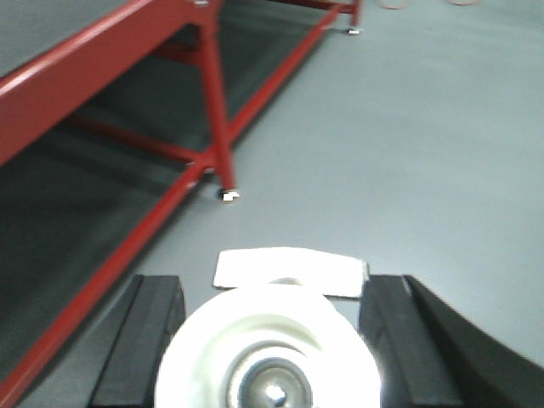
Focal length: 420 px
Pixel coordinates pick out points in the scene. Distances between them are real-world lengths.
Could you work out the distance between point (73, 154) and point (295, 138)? 0.90 m
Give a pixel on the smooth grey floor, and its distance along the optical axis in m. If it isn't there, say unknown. (408, 153), 1.63 m
